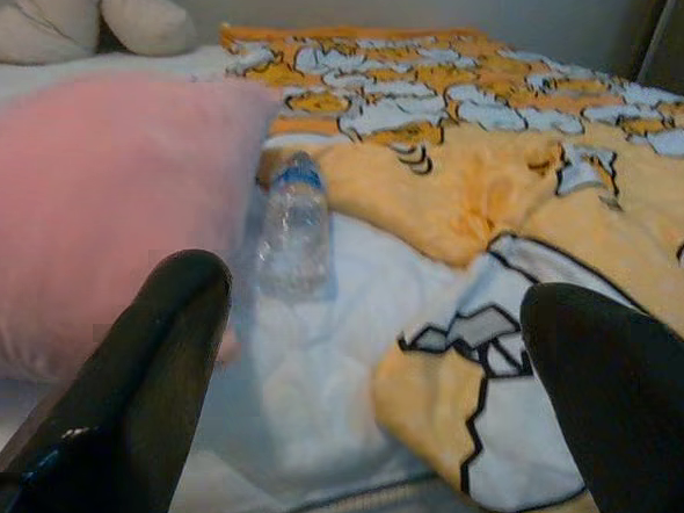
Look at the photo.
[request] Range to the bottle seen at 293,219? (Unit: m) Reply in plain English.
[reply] The bottle seen at 293,219 appears at a camera distance of 0.449 meters.
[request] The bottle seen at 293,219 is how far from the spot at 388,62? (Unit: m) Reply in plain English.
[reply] distance from the spot at 388,62 to the bottle seen at 293,219 is roughly 0.777 meters
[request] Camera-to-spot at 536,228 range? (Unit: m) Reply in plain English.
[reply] The spot at 536,228 is at a depth of 0.406 meters.
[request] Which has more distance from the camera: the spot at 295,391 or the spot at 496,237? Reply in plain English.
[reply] Depth comparison of the spot at 496,237 and the spot at 295,391: the farther is the spot at 496,237.
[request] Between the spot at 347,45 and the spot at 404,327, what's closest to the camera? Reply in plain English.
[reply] Of the spot at 347,45 and the spot at 404,327, the camera is closer to the spot at 404,327.
